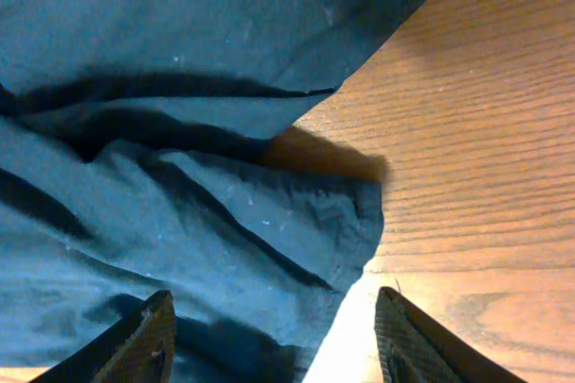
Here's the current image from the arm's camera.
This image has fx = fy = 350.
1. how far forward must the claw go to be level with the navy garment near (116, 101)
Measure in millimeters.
119 mm
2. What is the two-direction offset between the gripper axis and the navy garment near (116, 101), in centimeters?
8.6 cm to the left / 3.7 cm up
